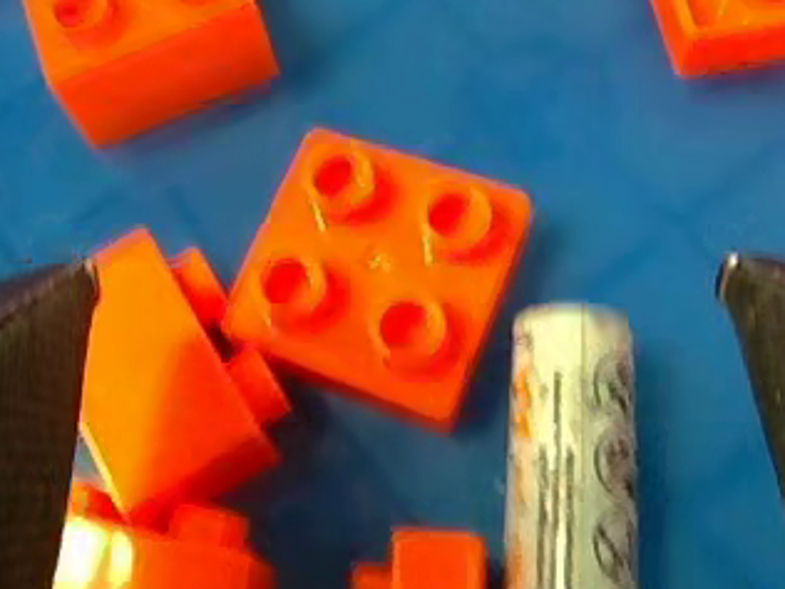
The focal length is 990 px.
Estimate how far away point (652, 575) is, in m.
0.11
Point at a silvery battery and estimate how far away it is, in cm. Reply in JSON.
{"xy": [570, 533], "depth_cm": 10.5}
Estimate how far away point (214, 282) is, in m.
0.13
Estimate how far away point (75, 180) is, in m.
0.14
